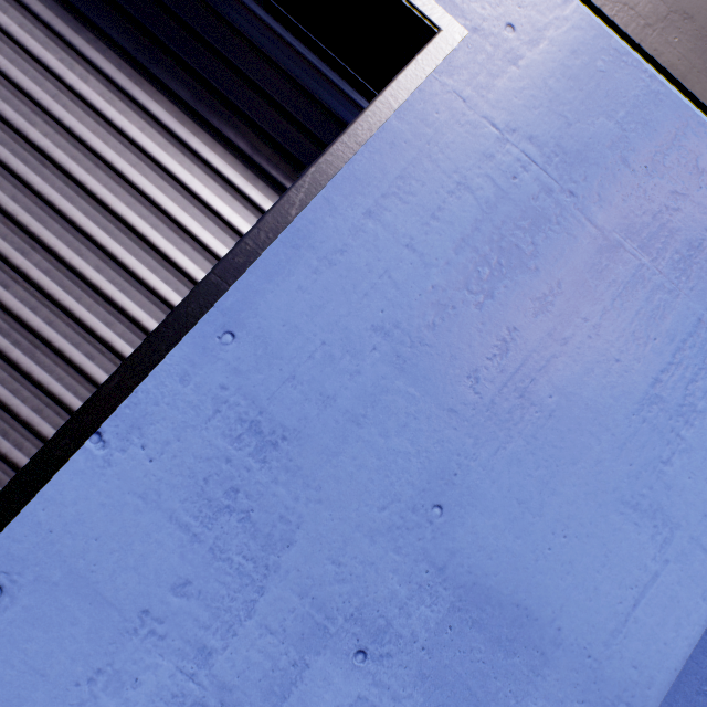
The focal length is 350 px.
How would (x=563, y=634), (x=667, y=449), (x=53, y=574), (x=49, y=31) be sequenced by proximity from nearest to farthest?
(x=53, y=574) < (x=563, y=634) < (x=667, y=449) < (x=49, y=31)

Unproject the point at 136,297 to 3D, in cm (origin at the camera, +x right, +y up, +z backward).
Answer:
(-87, 22, -141)

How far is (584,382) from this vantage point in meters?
1.22

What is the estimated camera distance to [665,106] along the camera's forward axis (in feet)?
4.42

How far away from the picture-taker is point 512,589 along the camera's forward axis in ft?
3.75

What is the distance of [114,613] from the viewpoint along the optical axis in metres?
1.02

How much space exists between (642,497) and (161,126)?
2.32 m

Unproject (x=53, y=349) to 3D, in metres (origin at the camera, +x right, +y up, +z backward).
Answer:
(-1.16, 0.01, -1.37)

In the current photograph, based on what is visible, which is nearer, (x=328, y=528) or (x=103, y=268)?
(x=328, y=528)

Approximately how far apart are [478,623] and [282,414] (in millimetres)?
912

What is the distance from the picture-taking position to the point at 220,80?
152 cm

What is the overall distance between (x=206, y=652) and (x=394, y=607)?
0.57m

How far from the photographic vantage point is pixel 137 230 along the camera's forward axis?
1435 millimetres

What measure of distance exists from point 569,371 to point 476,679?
103 centimetres

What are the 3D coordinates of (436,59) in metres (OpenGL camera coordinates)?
(0.30, 1.05, -1.26)

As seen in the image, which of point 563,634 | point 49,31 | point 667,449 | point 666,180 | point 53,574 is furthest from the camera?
point 49,31

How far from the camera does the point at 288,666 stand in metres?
1.06

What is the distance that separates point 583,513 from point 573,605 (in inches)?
11.7

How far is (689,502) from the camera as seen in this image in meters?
1.23

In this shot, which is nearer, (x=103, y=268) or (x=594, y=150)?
(x=594, y=150)

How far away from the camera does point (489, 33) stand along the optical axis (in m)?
1.29

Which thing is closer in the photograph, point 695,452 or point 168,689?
point 168,689

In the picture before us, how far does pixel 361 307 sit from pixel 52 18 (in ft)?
5.92
